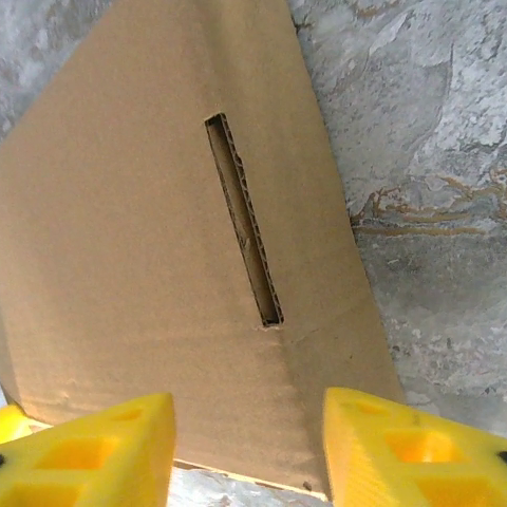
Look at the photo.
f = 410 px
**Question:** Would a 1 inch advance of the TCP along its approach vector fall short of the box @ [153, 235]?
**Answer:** Yes

